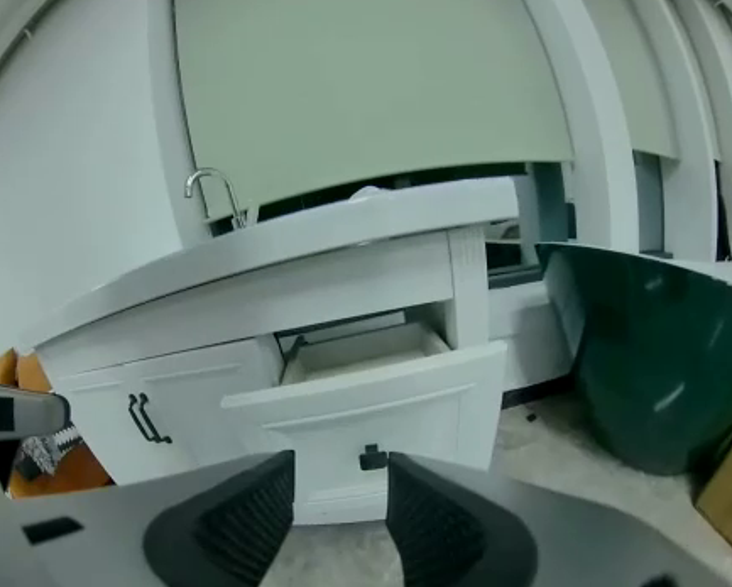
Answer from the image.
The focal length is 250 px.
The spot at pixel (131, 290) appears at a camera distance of 282 mm.
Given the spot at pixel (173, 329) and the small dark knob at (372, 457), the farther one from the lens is the spot at pixel (173, 329).
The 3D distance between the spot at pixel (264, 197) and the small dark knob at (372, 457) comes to 970 mm.
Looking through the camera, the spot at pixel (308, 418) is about 227 mm away.
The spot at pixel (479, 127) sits 908 mm from the camera.
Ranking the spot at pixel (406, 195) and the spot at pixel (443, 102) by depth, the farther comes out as the spot at pixel (443, 102).
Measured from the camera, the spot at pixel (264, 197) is 930 mm away.
